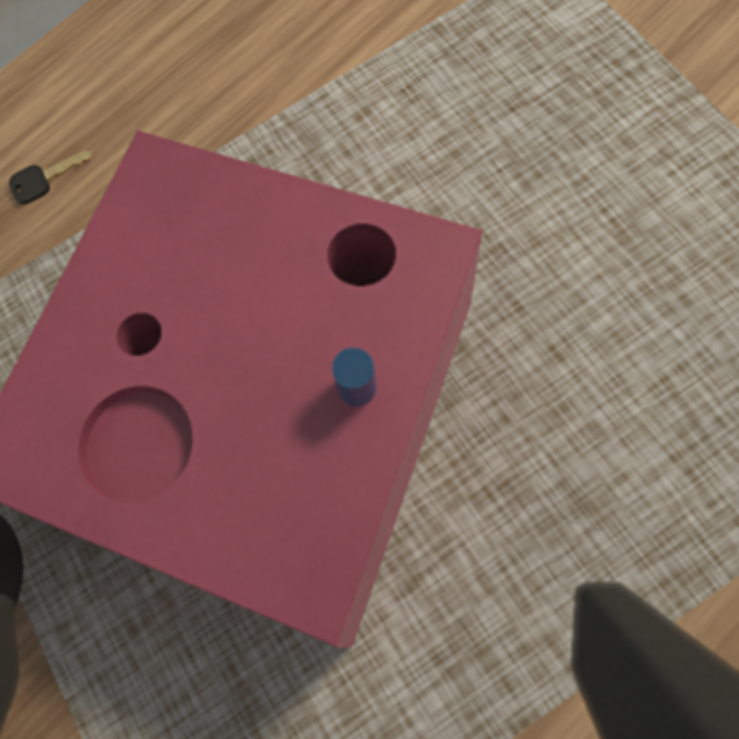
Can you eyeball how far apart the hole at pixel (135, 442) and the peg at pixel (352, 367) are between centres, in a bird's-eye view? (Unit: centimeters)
About 8.0 centimetres
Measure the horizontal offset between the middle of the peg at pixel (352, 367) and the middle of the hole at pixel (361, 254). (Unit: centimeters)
About 5.1 centimetres
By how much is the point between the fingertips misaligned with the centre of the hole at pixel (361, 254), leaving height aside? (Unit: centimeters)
About 13.2 centimetres
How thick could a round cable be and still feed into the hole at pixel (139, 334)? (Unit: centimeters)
About 1.7 centimetres
